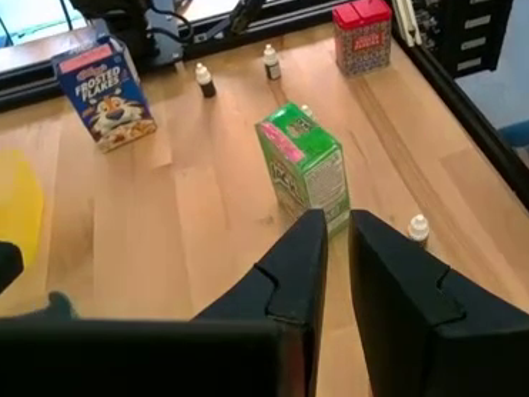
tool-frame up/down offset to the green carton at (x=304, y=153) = 73 millimetres down
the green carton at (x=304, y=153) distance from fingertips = 256 millimetres
